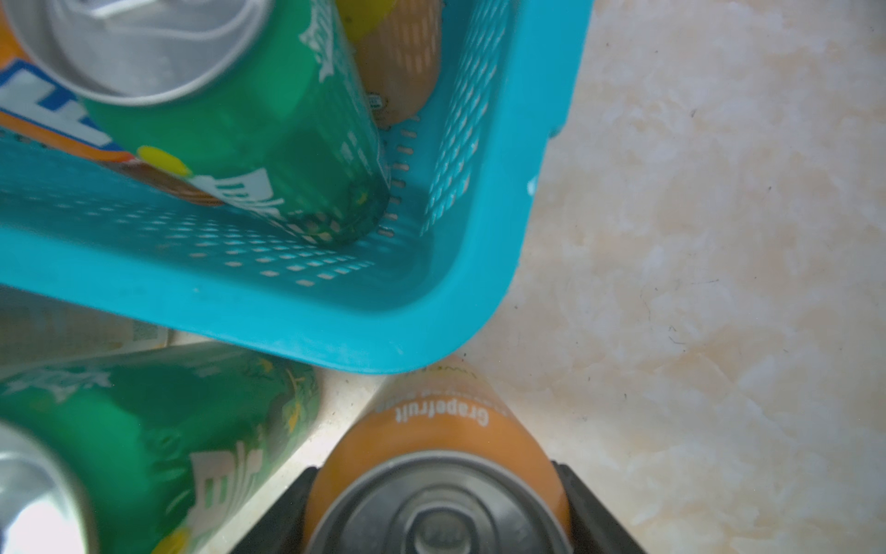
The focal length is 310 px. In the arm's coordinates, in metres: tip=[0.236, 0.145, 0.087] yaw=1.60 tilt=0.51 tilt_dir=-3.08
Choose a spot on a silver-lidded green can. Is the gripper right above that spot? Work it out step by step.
Silver-lidded green can: at (219, 87)
Going straight down, the gripper lands at: (438, 470)
Offset right in the image ≈ -0.042 m
Offset up in the image ≈ 0.087 m
Image right, in the arm's axes = (cos(yaw), sin(yaw)) = (cos(1.60), sin(1.60)) = (-0.029, 1.000)
Image up, in the arm's axes = (-sin(yaw), cos(yaw)) = (-1.000, -0.029)
Move = offset right * image right + offset up * image up = -0.042 * (-0.029, 1.000) + 0.087 * (-1.000, -0.029) = (-0.086, -0.045) m
Goal = tip + move = (0.236, 0.145) + (-0.086, -0.045) = (0.150, 0.100) m
Distance to move = sqrt((-0.086)^2 + (-0.045)^2) = 0.097 m
Lined up (within 0.02 m)? 0.097 >= 0.02, so no
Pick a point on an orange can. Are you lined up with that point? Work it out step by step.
Orange can: at (438, 478)
Going straight down, the gripper lands at: (438, 470)
Offset right in the image ≈ 0.000 m
Offset up in the image ≈ 0.013 m (measured in the arm's xy plane; from this camera angle, the point appears below the landing spot)
Image right, in the arm's axes = (cos(yaw), sin(yaw)) = (cos(1.60), sin(1.60)) = (-0.029, 1.000)
Image up, in the arm's axes = (-sin(yaw), cos(yaw)) = (-1.000, -0.029)
Move = offset right * image right + offset up * image up = 0.000 * (-0.029, 1.000) + 0.013 * (-1.000, -0.029) = (-0.013, 0.000) m
Goal = tip + move = (0.236, 0.145) + (-0.013, 0.000) = (0.223, 0.145) m
Distance to move = sqrt((-0.013)^2 + 0.000^2) = 0.013 m
Lined up (within 0.02 m)? 0.013 < 0.02, so yes
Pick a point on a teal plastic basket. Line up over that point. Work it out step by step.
Teal plastic basket: at (374, 306)
Going straight down, the gripper lands at: (438, 470)
Offset right in the image ≈ -0.016 m
Offset up in the image ≈ 0.046 m
Image right, in the arm's axes = (cos(yaw), sin(yaw)) = (cos(1.60), sin(1.60)) = (-0.029, 1.000)
Image up, in the arm's axes = (-sin(yaw), cos(yaw)) = (-1.000, -0.029)
Move = offset right * image right + offset up * image up = -0.016 * (-0.029, 1.000) + 0.046 * (-1.000, -0.029) = (-0.046, -0.017) m
Goal = tip + move = (0.236, 0.145) + (-0.046, -0.017) = (0.190, 0.128) m
Distance to move = sqrt((-0.046)^2 + (-0.017)^2) = 0.049 m
Lined up to begin with (within 0.02 m)? 0.049 >= 0.02, so no
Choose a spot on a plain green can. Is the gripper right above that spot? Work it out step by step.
Plain green can: at (149, 437)
Going straight down, the gripper lands at: (438, 470)
Offset right in the image ≈ -0.074 m
Offset up in the image ≈ 0.016 m
Image right, in the arm's axes = (cos(yaw), sin(yaw)) = (cos(1.60), sin(1.60)) = (-0.029, 1.000)
Image up, in the arm's axes = (-sin(yaw), cos(yaw)) = (-1.000, -0.029)
Move = offset right * image right + offset up * image up = -0.074 * (-0.029, 1.000) + 0.016 * (-1.000, -0.029) = (-0.014, -0.074) m
Goal = tip + move = (0.236, 0.145) + (-0.014, -0.074) = (0.222, 0.071) m
Distance to move = sqrt((-0.014)^2 + (-0.074)^2) = 0.075 m
Lined up (within 0.02 m)? 0.075 >= 0.02, so no
